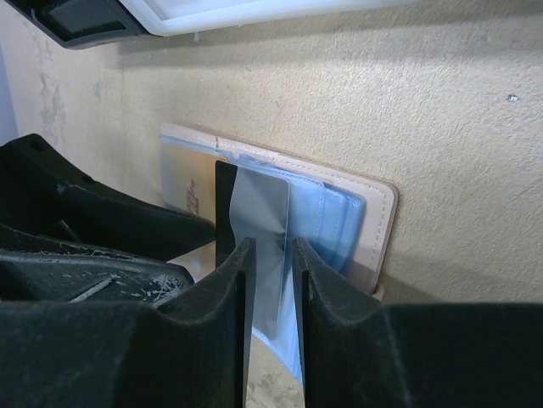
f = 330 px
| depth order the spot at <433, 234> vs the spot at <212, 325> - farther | the spot at <433, 234> |
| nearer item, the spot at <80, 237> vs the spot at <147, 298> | the spot at <147, 298> |
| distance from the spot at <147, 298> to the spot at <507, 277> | 14.1 centimeters |
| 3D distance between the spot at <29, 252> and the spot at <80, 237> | 6.1 centimeters |
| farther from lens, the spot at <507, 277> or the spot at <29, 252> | the spot at <29, 252> |
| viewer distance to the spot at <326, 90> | 13.2 centimeters |
